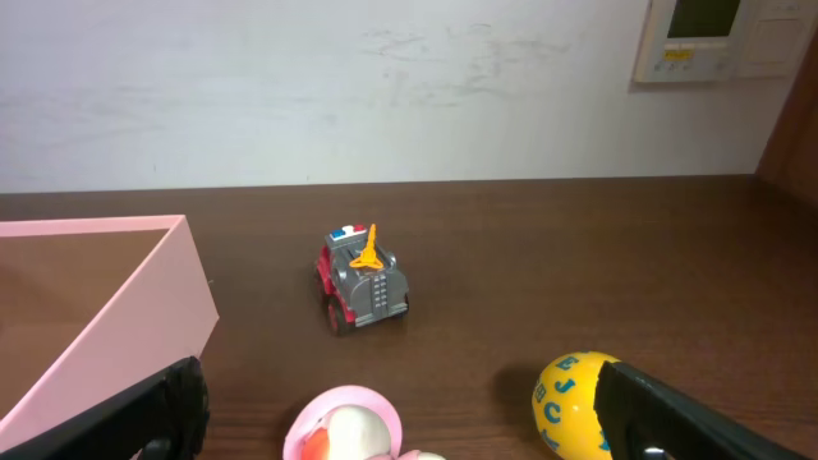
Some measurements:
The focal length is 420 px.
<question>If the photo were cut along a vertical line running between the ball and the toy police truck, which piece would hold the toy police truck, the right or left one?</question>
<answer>Left.</answer>
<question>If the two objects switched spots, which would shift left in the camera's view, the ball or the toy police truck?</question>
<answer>The ball.</answer>
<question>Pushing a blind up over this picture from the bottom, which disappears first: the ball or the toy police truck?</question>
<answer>The ball.</answer>
